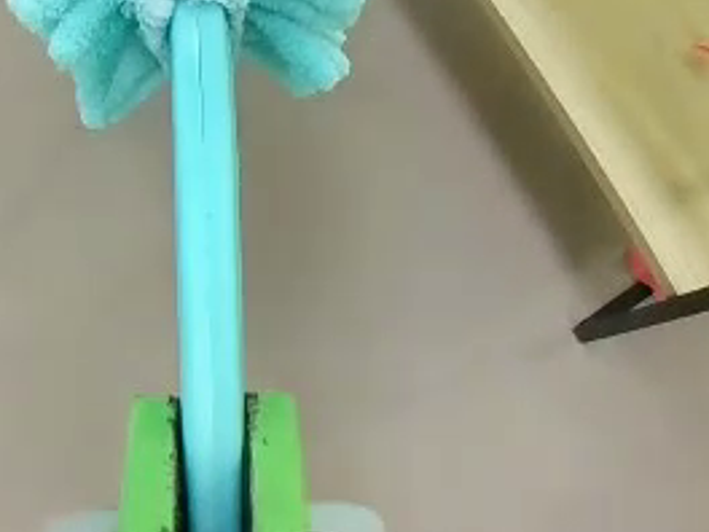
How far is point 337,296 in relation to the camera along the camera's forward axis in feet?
1.914

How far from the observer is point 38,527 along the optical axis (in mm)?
571

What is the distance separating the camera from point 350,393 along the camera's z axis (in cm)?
57.6

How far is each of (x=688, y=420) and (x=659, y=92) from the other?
218 mm

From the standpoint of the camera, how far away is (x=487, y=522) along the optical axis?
56.5 centimetres

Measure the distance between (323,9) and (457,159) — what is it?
439 mm

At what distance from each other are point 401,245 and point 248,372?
0.385 ft

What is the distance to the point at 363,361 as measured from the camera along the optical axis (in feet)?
1.897

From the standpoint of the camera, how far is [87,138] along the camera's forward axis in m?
0.599

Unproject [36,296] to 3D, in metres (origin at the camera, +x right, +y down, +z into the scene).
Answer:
(-0.197, 0.021, 0.588)

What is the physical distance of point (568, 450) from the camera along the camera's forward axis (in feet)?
1.864

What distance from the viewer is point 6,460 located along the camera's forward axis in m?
0.576

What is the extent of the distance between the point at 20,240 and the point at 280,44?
47.3cm

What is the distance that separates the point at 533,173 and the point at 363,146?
104mm

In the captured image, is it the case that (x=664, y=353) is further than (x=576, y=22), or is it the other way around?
(x=664, y=353)

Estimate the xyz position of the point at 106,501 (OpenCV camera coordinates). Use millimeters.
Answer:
(-147, 146, 576)

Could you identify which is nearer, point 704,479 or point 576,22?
point 576,22

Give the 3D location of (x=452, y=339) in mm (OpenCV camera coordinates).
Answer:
(59, 44, 578)

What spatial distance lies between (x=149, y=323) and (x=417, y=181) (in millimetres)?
183

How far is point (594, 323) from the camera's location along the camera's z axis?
0.565 m
